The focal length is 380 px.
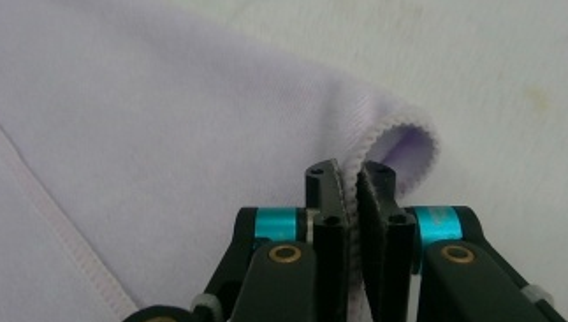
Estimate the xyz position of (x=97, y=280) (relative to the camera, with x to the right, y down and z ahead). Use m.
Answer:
(-0.058, 0.038, 0.122)

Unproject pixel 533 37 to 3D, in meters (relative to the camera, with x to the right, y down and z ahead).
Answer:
(0.094, -0.046, 0.139)

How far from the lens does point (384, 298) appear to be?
0.078 m

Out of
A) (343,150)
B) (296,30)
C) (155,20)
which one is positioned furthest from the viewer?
(155,20)

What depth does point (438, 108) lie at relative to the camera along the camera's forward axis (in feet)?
0.431

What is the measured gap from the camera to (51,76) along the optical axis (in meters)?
0.178

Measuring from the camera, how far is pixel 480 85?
133mm

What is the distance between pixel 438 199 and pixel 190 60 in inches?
4.53

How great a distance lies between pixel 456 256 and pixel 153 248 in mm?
93

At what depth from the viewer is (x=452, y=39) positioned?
0.146 m

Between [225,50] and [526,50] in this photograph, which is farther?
[225,50]

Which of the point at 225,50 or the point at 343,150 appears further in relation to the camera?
the point at 225,50

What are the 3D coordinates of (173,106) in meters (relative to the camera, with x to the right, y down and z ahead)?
(-0.043, -0.021, 0.155)

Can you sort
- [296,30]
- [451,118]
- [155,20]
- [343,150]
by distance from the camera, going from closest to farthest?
[343,150] → [451,118] → [296,30] → [155,20]

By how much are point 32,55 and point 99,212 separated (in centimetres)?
10.2

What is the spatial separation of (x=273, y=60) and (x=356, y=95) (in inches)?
1.90

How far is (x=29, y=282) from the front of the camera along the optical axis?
0.414ft

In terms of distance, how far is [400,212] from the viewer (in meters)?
0.079

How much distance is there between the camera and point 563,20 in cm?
14.1

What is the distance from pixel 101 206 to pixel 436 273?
0.115 metres

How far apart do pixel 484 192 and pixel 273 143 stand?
0.224ft

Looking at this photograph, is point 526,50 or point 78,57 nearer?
point 526,50

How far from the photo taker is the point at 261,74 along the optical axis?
155 millimetres
